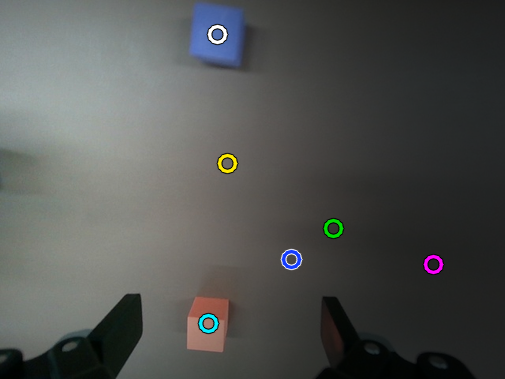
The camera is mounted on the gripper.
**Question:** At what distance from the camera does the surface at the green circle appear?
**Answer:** 505 millimeters

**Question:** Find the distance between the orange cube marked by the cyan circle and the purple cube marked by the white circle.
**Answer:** 429 millimeters

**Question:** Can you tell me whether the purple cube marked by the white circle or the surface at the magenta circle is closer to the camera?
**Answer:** the purple cube marked by the white circle

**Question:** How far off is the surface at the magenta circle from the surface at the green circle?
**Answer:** 186 millimeters

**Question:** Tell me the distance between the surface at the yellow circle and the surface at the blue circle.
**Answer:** 196 millimeters

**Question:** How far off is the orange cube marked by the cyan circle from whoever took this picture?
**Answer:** 496 millimeters

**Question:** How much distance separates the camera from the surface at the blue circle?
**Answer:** 522 millimeters

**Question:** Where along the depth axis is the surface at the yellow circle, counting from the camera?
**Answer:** 482 millimeters

